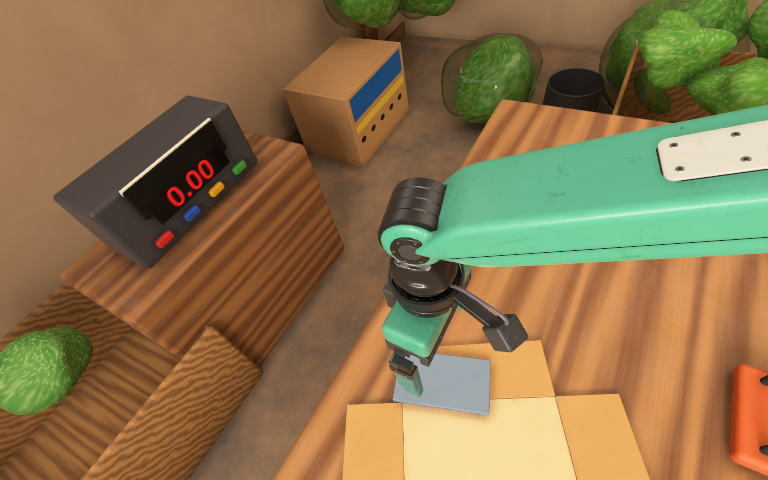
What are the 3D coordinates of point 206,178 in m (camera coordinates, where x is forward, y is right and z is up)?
(1.081, -0.497, 0.172)

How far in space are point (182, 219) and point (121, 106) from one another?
0.678 meters

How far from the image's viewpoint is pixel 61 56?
1216mm

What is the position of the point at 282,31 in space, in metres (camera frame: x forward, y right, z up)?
(1.941, -0.510, 1.048)

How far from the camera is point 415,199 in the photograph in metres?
0.275

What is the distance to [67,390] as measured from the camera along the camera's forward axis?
0.976 metres

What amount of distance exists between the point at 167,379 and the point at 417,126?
172.9 centimetres

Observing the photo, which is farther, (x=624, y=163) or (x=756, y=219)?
(x=624, y=163)

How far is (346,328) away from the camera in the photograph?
4.852ft

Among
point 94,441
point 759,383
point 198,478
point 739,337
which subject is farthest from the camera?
point 94,441

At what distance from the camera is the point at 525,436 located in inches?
20.74

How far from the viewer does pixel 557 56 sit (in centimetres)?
241.9

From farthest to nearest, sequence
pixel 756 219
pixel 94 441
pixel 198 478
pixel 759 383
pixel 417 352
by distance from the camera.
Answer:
pixel 94 441 > pixel 198 478 > pixel 759 383 > pixel 417 352 > pixel 756 219

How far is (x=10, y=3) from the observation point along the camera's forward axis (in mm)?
1085

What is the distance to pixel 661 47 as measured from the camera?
3.861 ft

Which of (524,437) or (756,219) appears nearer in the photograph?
(756,219)

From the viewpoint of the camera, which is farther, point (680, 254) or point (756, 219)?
point (680, 254)

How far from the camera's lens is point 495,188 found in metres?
0.249

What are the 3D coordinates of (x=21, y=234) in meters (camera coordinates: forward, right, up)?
(1.261, -1.184, 0.018)

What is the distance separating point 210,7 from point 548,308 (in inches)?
68.23

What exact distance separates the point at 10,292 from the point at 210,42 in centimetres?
118.0

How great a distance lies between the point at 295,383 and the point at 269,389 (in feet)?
0.314

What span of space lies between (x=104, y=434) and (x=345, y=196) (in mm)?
1326
